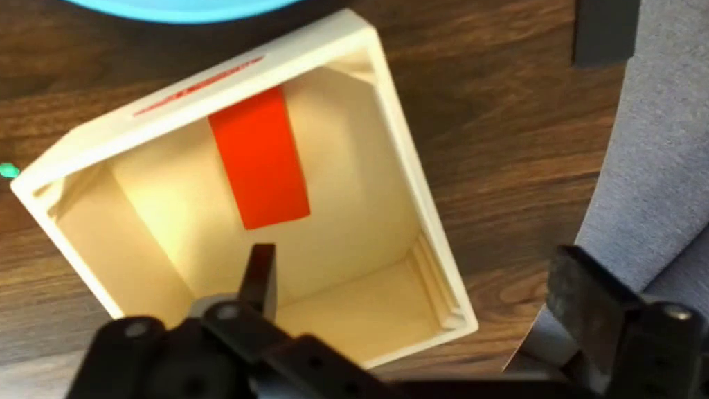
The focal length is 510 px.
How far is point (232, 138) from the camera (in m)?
0.211
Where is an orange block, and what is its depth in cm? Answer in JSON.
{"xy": [262, 165], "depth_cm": 21.8}
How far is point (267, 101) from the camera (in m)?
0.203
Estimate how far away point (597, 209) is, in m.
1.003
